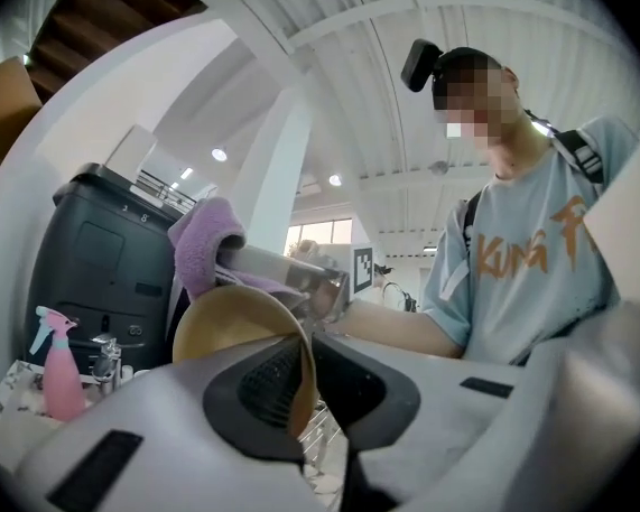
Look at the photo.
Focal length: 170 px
Find the real distance, not the image one, between the tan bowl at pixel (234, 328) and the cloth at pixel (203, 239). A rough figure will do. Tell me briefly.
Just about 7 cm.

What's the camera depth reading for the cloth at pixel (203, 239)? A rough figure will do. Tell me briefly.
It's 9 cm away.

What's nearer the camera in this picture, pixel (323, 256) or the tan bowl at pixel (234, 328)? Tell me briefly.
the tan bowl at pixel (234, 328)

camera-to-pixel (304, 288) minus camera-to-pixel (230, 266)? A rough figure will do. Tell me briefly.
Approximately 4 cm.

Need to know if pixel (195, 263) is further from the camera than pixel (333, 137). (yes/no)
no

